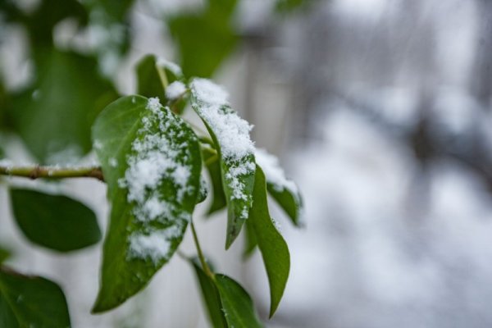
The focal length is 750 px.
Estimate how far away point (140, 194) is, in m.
0.194
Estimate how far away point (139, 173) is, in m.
0.195
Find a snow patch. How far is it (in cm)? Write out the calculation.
Location: (274, 171)
Edges: (256, 149), (293, 193)
Apparent span = √((293 − 256)² + (193 − 149)²) = 57 px
Physical span ≈ 2.0 cm
Distance from the camera = focal length × physical span / apparent span = 750 × 2.0 / 57 = 26.3 cm
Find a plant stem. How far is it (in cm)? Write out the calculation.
Location: (200, 252)
Edges: (191, 221), (211, 278)
Apparent span = √((211 − 191)² + (278 − 221)²) = 60 px
Physical span ≈ 1.9 cm
Distance from the camera = focal length × physical span / apparent span = 750 × 1.9 / 60 = 23.8 cm
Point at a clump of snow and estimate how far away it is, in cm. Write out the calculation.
Location: (151, 179)
Edges: (154, 261), (157, 99)
Apparent span = √((157 − 154)² + (261 − 99)²) = 162 px
Physical span ≈ 4.2 cm
Distance from the camera = focal length × physical span / apparent span = 750 × 4.2 / 162 = 19.4 cm
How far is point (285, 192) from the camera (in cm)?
24.8
